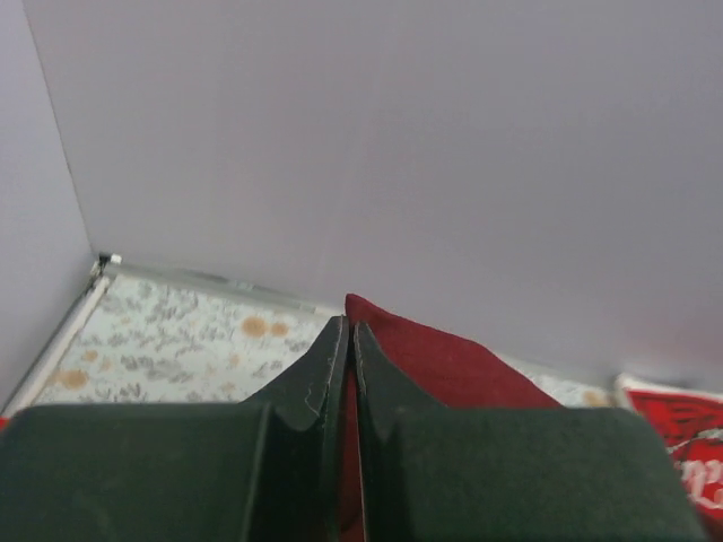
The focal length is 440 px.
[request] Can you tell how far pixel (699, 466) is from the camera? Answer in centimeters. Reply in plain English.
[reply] Pixel (699, 466) sits 68.7 cm from the camera.
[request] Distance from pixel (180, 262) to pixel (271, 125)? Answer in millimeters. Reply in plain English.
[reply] Pixel (271, 125) and pixel (180, 262) are 324 mm apart.
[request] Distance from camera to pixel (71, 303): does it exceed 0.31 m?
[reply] Yes
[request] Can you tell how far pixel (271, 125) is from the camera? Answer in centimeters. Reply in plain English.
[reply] The estimated depth of pixel (271, 125) from the camera is 55.2 cm.
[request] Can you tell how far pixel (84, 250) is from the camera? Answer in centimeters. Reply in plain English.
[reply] Pixel (84, 250) sits 70.9 cm from the camera.
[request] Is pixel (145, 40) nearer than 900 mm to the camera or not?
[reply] Yes
